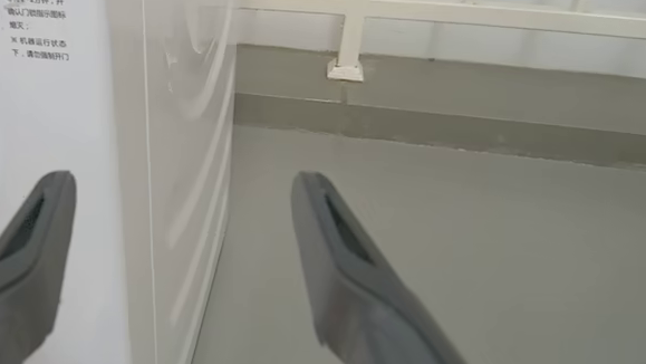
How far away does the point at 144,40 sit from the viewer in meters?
0.263

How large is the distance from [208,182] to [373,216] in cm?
38.0

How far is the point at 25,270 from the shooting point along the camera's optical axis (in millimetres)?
68

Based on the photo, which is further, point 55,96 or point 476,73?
point 476,73

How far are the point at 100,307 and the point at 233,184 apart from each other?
22.50 inches

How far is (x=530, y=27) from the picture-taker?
3.426 ft

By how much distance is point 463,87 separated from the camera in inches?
44.49

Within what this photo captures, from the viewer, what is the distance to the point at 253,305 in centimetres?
70.2

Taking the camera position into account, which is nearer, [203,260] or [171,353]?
[171,353]

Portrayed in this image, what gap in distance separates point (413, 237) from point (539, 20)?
464 millimetres

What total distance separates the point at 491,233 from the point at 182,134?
0.606m

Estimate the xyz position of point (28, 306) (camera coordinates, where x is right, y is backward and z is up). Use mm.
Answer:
(-39, -70, -18)

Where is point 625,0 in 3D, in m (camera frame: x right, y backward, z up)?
(0.528, -1.112, 0.328)

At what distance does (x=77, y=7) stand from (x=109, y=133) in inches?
2.52

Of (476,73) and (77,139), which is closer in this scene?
(77,139)

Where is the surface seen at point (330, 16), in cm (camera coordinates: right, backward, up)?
(1.6, -108.1, 32.0)

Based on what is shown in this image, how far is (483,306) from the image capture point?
30.42 inches

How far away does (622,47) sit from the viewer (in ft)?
3.974

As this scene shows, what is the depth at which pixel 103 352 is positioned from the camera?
1.095 feet

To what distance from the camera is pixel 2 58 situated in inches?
8.75

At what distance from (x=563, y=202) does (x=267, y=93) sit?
1.609 ft

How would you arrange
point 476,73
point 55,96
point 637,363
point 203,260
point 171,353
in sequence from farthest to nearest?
point 476,73 → point 637,363 → point 203,260 → point 171,353 → point 55,96

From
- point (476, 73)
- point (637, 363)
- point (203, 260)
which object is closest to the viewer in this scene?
point (203, 260)
